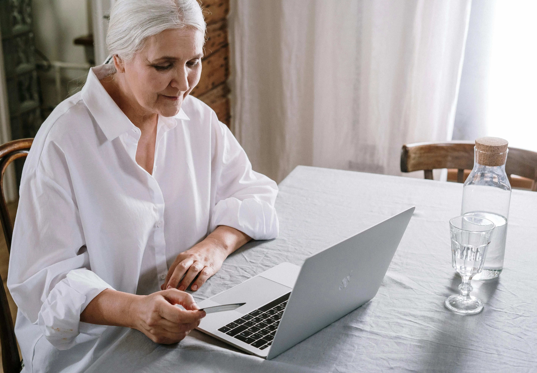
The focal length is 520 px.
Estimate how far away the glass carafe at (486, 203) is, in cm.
106.2
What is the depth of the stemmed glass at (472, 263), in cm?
96.6
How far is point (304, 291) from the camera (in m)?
0.88
